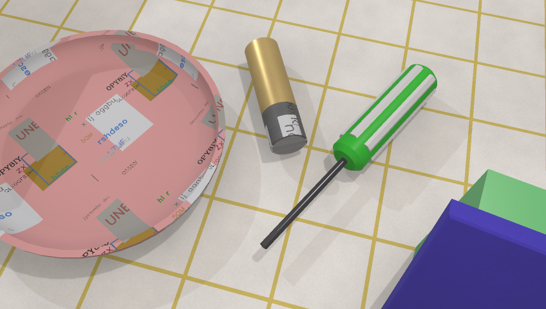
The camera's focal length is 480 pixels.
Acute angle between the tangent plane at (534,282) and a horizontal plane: 73 deg
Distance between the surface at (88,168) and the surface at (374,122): 15.7 cm
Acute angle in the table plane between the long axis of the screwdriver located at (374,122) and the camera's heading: 40 deg
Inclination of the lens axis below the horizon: 62 deg
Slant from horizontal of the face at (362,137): 6 deg
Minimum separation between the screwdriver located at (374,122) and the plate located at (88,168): 3.9 cm
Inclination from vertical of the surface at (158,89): 90 deg
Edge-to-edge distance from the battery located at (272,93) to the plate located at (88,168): 2.1 cm
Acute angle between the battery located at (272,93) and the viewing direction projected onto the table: 15 deg
